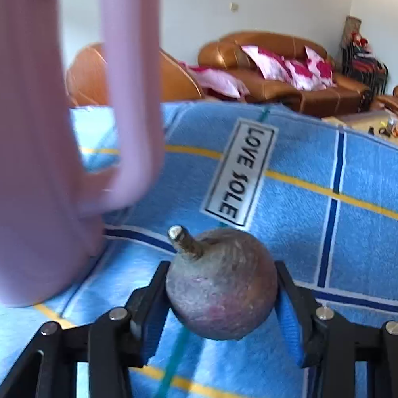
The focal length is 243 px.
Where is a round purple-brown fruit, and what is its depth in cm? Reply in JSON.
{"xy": [225, 292], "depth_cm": 8.2}
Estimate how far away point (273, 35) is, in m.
2.055
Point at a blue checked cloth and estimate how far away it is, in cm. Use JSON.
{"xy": [367, 236], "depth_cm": 16.4}
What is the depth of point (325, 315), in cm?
7.5
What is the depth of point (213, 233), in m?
0.100
